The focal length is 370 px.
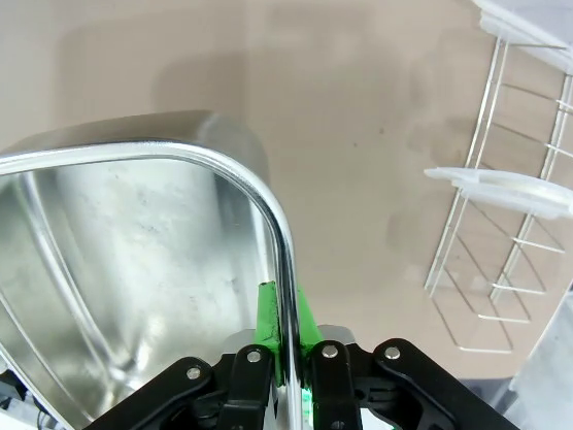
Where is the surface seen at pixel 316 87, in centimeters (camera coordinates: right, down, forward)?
(2.6, -11.0, 31.0)

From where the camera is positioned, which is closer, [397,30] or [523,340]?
[397,30]

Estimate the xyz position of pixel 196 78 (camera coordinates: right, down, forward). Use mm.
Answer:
(-79, -120, 312)

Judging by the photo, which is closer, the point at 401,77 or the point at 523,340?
the point at 401,77

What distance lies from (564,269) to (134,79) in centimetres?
51.8

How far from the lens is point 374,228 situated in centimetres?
36.2

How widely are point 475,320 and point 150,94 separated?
431 millimetres

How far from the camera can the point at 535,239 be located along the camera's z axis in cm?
35.5

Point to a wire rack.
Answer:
(507, 246)

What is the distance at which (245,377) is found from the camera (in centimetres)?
9.3

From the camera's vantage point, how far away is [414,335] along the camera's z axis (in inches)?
16.37

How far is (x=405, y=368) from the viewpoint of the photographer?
9.3 cm

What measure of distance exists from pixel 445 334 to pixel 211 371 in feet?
1.300

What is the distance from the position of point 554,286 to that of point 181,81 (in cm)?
47.7

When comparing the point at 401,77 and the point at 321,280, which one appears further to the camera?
the point at 321,280

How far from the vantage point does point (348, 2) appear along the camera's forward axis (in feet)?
0.914

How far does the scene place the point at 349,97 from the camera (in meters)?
0.313

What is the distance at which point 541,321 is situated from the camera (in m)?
0.401
